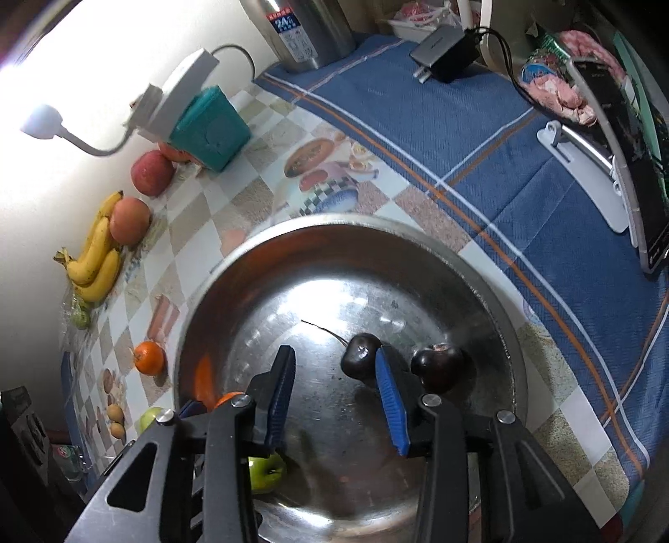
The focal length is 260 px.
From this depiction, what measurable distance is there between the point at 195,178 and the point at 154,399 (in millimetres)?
286

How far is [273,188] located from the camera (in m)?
0.222

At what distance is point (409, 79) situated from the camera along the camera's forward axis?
8.20 inches

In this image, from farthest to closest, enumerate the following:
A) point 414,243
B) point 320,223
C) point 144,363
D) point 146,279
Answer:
point 146,279 → point 144,363 → point 320,223 → point 414,243

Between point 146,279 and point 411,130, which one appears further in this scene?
point 146,279

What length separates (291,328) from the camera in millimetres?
180

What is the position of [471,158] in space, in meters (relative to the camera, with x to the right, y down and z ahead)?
(0.109, -0.102, 0.162)

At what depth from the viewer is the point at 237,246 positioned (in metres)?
0.217

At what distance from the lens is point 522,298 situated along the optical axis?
0.128m

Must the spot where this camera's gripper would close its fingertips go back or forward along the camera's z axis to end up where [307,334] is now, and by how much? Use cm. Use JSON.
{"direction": "forward", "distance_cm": 4.5}

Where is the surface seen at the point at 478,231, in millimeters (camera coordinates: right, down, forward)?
(97, -37, 149)

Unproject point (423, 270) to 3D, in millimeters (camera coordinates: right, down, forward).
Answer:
(50, -9, 136)

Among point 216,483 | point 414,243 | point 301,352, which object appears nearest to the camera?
point 216,483

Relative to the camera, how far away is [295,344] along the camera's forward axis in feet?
0.577

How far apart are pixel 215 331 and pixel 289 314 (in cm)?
6.2

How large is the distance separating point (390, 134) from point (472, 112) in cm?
8.7

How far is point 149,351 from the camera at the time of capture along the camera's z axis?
20.6 centimetres

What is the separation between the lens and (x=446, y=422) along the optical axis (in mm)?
64

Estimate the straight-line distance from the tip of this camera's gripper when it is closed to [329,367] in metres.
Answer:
0.038

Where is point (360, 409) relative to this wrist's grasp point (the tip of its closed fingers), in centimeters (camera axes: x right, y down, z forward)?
(1.6, 4.1, 1.9)

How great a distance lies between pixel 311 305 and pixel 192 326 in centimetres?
9.6

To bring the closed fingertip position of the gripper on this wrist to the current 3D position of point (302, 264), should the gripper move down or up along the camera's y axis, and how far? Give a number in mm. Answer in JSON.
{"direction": "up", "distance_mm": 53}

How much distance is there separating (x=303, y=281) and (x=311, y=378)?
0.223ft

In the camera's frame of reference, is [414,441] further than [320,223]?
No

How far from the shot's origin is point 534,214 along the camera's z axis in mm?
135

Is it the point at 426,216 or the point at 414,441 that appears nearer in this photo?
the point at 414,441

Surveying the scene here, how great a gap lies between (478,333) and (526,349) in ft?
0.141
